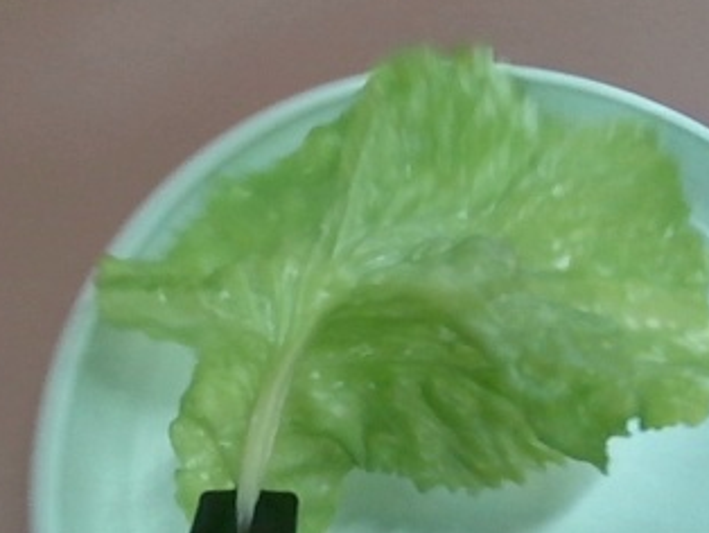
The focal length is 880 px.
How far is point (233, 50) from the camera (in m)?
0.26
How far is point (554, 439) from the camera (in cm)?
17.0
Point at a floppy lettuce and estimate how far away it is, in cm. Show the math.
Location: (452, 294)
Opposite edges: (185, 393), (680, 184)
Apparent size = √((680 - 185)² + (393 - 184)²) = 537 px
Actual size ≈ 11.5 cm
Distance from the camera = focal length · actual size / apparent size = 880 · 11.5 / 537 = 18.8 cm
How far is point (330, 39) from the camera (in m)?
0.26
